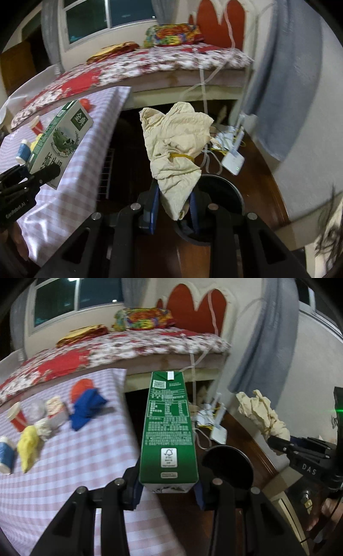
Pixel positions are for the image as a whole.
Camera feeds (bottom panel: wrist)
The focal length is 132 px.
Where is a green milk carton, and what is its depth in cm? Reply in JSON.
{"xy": [168, 428], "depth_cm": 9.9}
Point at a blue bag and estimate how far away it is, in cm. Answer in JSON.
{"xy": [88, 408], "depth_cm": 23.9}
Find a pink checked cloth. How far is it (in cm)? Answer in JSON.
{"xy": [64, 470], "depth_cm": 17.3}
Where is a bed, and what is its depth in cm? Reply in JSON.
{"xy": [129, 346], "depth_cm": 49.3}
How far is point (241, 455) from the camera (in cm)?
47.1
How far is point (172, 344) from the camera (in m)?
0.562
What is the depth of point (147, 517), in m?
0.145
